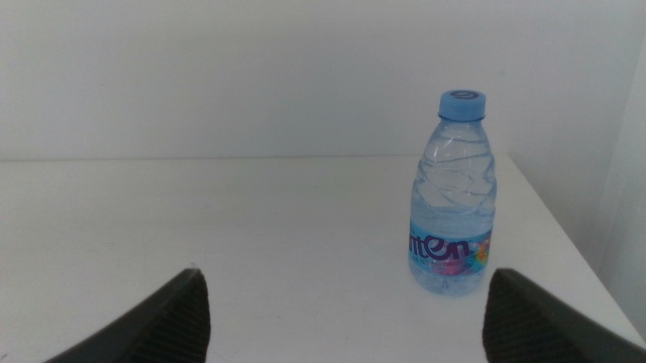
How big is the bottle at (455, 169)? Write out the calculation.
Actual span ≈ 16.2 cm
Endpoints: (445, 293), (462, 90)
Span in pixels = √((462 − 445)² + (293 − 90)²) = 204 px
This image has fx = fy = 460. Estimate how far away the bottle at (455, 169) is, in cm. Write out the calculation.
Distance = focal length × actual span ÷ span in pixels = 460 × 16.2 ÷ 204 = 36.5 cm
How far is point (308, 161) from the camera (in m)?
0.63
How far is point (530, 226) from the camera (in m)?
0.48
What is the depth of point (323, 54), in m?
0.58
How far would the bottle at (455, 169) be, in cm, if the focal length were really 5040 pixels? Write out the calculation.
Distance = focal length × actual span ÷ span in pixels = 5040 × 16.2 ÷ 204 = 400.2 cm
